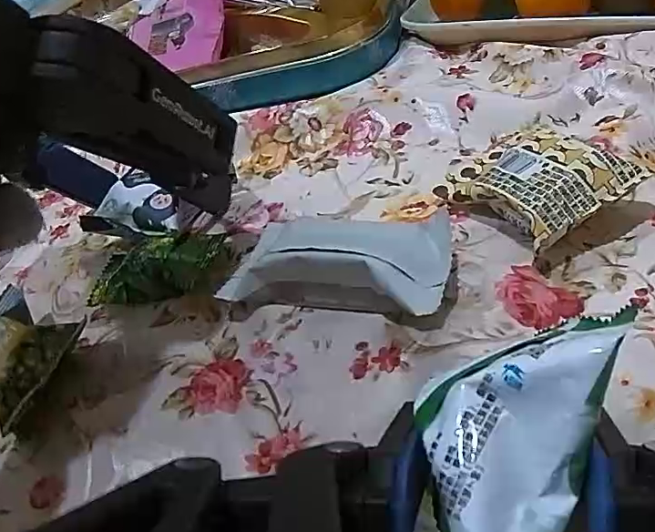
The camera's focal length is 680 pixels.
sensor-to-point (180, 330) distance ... 23.8cm
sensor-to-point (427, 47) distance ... 35.3cm
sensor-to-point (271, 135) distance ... 32.1cm
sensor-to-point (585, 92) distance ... 26.7cm
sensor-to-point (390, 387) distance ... 18.7cm
